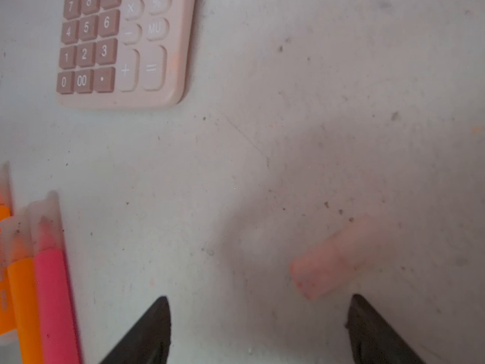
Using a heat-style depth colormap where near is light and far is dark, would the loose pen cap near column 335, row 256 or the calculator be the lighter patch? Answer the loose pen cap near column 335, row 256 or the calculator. The loose pen cap
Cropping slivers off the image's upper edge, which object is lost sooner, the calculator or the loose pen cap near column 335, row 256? The calculator
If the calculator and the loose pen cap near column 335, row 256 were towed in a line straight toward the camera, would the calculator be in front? No
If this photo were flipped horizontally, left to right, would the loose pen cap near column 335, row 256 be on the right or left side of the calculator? Left
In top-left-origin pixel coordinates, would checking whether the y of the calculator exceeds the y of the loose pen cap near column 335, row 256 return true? No
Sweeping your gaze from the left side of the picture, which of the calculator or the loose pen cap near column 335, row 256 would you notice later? The loose pen cap
